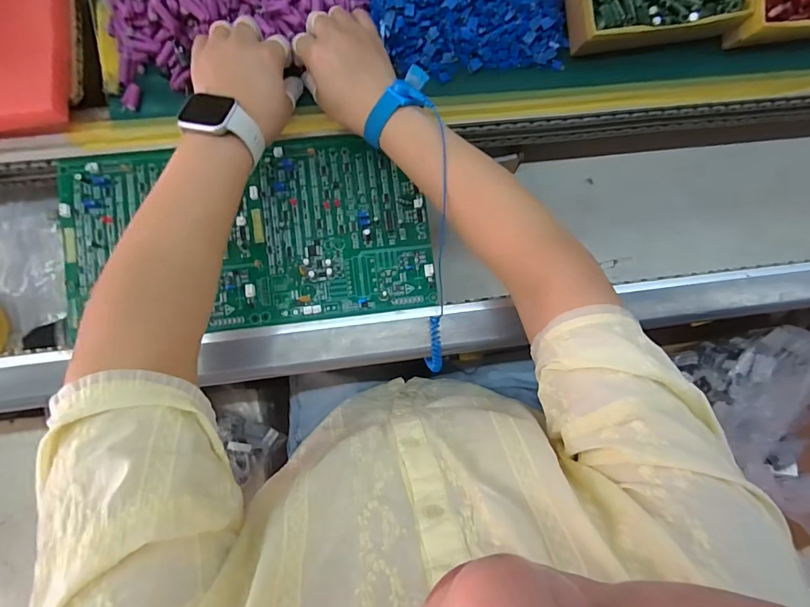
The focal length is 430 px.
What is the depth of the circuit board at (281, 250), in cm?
43.2
